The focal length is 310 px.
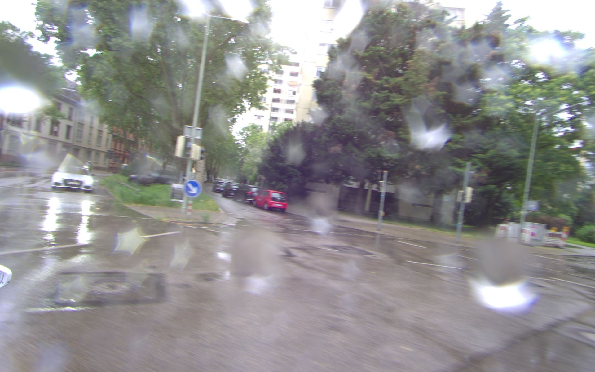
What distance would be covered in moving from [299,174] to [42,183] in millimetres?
19457

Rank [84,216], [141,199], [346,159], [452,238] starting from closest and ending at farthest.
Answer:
[84,216] < [141,199] < [452,238] < [346,159]

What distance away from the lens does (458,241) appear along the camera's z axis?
17.2 metres

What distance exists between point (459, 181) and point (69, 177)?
2409 cm

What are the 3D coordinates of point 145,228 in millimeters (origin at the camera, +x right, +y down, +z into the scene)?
(-5248, 1142, 10471)

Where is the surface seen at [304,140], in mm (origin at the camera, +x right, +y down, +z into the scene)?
(560, -5369, 31845)

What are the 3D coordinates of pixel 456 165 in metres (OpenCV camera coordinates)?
(10.79, -1.92, 20.87)

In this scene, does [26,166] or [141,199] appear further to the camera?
[26,166]

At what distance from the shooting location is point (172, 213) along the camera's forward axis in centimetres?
1080

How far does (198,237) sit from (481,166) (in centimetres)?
1921

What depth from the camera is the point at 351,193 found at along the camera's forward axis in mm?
38755

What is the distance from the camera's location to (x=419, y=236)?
18.2 m

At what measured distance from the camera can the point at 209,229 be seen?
36.6 ft

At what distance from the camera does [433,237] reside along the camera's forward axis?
18202 mm

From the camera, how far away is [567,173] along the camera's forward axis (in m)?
20.8

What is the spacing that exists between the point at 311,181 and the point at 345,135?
8094mm

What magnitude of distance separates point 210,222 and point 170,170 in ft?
7.47

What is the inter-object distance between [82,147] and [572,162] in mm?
72387

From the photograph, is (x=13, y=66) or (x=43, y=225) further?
(x=13, y=66)

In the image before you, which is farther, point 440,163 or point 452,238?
point 440,163

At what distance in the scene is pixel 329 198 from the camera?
37333 millimetres

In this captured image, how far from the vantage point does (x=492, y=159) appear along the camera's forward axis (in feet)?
68.0

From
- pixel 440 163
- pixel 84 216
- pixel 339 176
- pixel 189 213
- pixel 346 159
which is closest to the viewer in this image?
pixel 84 216
